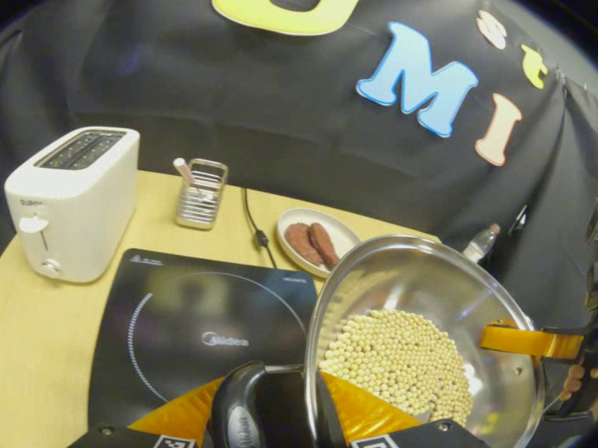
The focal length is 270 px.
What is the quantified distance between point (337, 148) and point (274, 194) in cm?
23.8

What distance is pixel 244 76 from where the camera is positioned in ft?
1.674

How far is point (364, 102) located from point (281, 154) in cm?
28.4

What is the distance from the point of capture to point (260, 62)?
1.623ft

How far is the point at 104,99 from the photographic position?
0.426 meters

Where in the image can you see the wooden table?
(22,345)

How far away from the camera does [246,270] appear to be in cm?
38.1

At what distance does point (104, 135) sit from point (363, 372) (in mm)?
513

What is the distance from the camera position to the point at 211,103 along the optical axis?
53.7cm

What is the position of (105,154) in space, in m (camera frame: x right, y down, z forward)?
(-0.260, -0.120, 0.279)

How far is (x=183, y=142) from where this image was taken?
581mm

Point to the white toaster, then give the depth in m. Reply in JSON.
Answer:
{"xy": [76, 200], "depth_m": 0.212}

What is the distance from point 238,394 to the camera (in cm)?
9.1

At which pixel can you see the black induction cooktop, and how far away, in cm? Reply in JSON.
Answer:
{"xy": [195, 328], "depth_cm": 26.2}

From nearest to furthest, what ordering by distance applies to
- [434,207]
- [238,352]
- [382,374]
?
[382,374], [238,352], [434,207]

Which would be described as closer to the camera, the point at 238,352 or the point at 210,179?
the point at 238,352

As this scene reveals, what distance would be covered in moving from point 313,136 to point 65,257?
0.629 meters

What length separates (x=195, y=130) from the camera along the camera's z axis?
1.873ft

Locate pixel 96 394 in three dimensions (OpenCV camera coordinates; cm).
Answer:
(-19.0, 17.7, 13.9)

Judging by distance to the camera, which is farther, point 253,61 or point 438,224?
point 438,224
